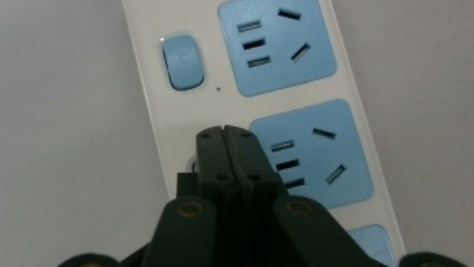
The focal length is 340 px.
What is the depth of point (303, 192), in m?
0.111
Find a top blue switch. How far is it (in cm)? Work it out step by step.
Location: (181, 57)
Opposite edges: (176, 35), (190, 89)
Apparent size = √((190 - 176)² + (89 - 35)²) = 56 px
Real size ≈ 2.0 cm
Distance = focal length · real size / apparent size = 340 · 2.0 / 56 = 12.1 cm
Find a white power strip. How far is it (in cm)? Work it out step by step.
Location: (220, 50)
Opposite edges: (154, 132), (352, 76)
Apparent size = √((352 - 154)² + (132 - 76)²) = 206 px
Real size ≈ 7.0 cm
Distance = focal length · real size / apparent size = 340 · 7.0 / 206 = 11.6 cm
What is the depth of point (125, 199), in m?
0.141
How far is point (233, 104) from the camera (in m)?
0.115
